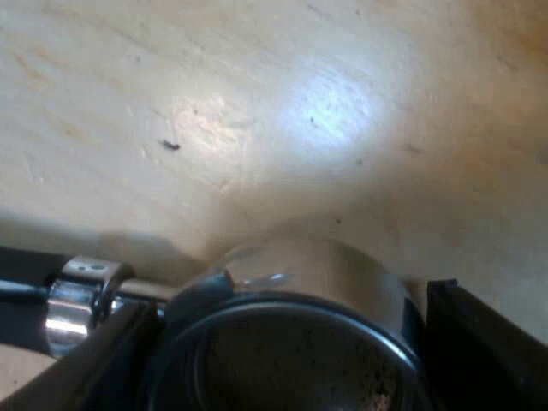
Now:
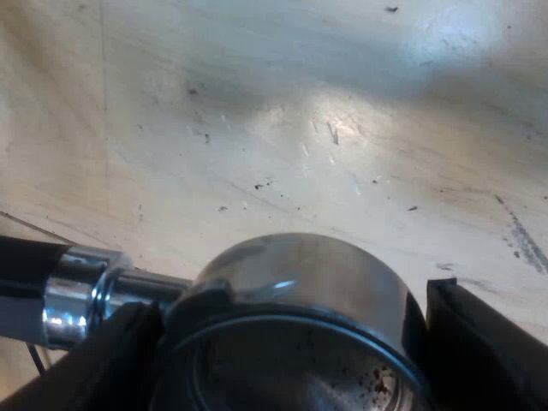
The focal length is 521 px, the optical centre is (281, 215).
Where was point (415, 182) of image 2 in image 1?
hidden
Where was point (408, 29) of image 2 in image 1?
[191, 183]
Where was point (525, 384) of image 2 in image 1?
on the gripper
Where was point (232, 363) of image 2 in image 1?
moved
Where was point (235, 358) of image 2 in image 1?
moved
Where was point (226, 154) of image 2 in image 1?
out of view
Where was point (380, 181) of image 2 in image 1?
hidden
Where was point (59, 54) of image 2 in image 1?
out of view
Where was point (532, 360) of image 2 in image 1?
on the gripper
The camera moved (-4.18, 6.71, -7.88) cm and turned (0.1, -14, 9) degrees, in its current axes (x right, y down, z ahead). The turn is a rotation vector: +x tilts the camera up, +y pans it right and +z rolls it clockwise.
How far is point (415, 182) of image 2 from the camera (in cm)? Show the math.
Match in image 1: hidden, so can't triangulate
Estimated depth: about 23.0 cm
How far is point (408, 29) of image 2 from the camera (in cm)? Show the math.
Match in image 1: (191, 183)
Lens distortion: small
With the camera's turn undone = (191, 183) rotated by (-0.1, 14, -9) degrees = (315, 189)
Parallax in y = 189 - 29 = 160 px
Pixels from centre = 189 - 215 = -26 px
Depth = (focal length * move down - pixels from centre * move ahead) / parallax = (521 * 6.71 - (-26) * (-7.88)) / 160 = (3495.91 - 204.88) / 160 = 3291.03 / 160 = 20.6 cm
